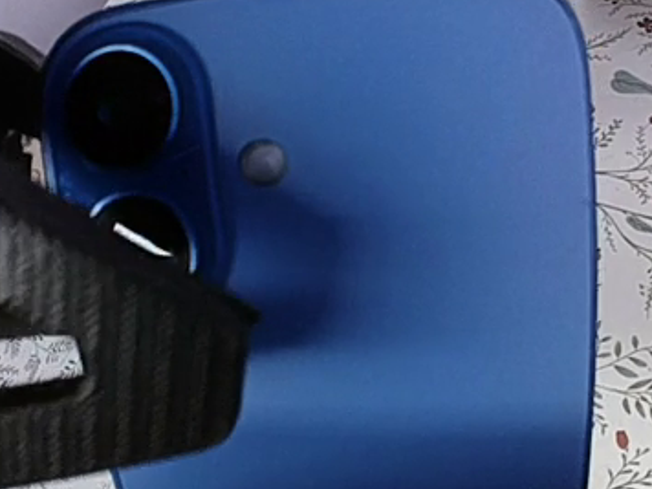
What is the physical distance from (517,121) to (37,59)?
9.3 centimetres

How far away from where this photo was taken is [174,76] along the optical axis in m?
0.07

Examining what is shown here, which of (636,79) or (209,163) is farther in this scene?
(636,79)

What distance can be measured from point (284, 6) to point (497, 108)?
2.8 centimetres

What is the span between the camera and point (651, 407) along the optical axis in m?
0.27

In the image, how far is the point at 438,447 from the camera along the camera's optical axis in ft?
0.26

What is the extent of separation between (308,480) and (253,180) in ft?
0.14

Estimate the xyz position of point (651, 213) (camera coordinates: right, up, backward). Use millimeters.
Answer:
(180, 17, -314)

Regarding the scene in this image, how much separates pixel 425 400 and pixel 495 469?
0.01 m

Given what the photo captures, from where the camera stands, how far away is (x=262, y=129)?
0.237 ft

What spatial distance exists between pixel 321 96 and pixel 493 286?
3.1 cm

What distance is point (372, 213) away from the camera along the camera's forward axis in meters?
0.07

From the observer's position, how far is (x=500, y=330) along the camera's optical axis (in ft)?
0.25

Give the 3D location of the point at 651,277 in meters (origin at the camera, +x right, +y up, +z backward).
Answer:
(0.172, -0.018, -0.300)

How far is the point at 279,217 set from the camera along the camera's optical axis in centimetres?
7.4

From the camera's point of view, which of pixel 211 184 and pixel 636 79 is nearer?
pixel 211 184

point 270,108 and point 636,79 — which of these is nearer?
point 270,108

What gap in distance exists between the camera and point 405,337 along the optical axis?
0.08 meters

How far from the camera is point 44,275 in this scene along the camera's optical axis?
0.05 meters

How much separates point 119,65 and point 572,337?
0.07 m

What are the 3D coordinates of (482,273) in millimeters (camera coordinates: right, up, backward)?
(19, -4, -74)
